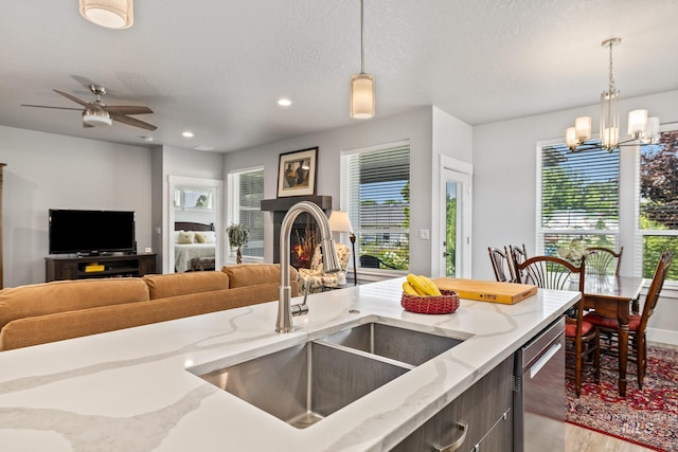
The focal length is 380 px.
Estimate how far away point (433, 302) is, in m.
1.478
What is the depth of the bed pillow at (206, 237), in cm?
706.2
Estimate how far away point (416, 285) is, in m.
1.554
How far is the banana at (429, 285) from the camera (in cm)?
154.8
